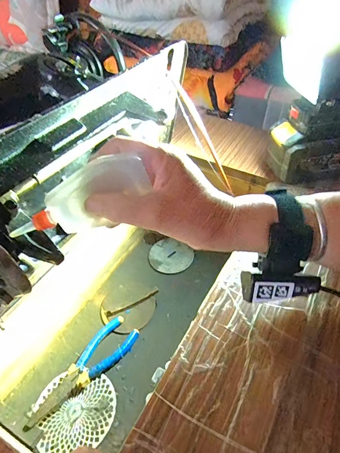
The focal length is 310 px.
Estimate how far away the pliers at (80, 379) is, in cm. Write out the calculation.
Opposite edges: (123, 320), (23, 430)
Real size across the line of sight ≈ 22.2 cm
Size in pixels = √((123 - 23)² + (430 - 320)²) = 149 px
Depth = focal length · real size / size in pixels = 310 · 22.2 / 149 = 46.2 cm
